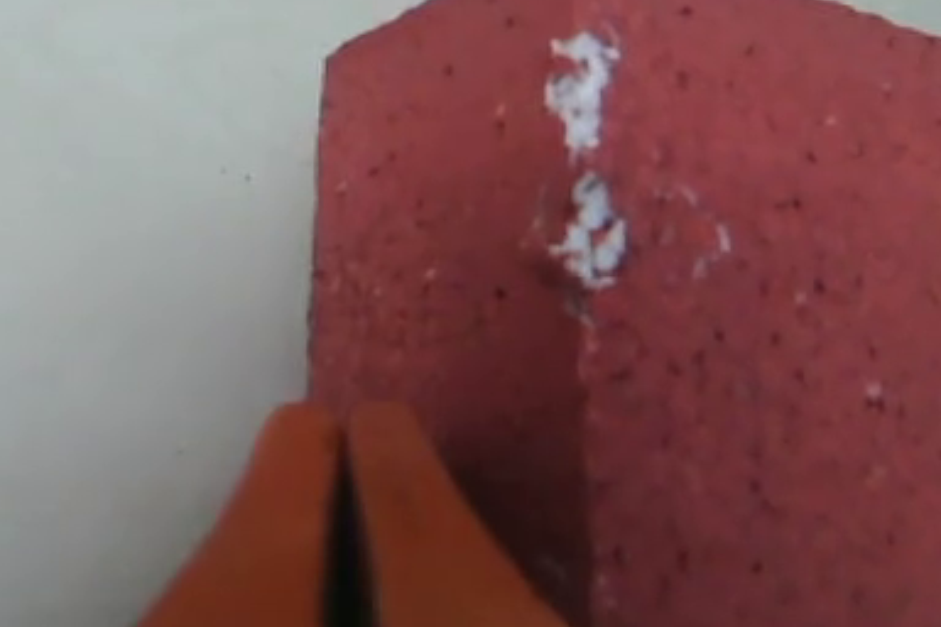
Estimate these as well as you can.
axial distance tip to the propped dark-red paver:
1.0 centimeters
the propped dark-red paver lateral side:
Right
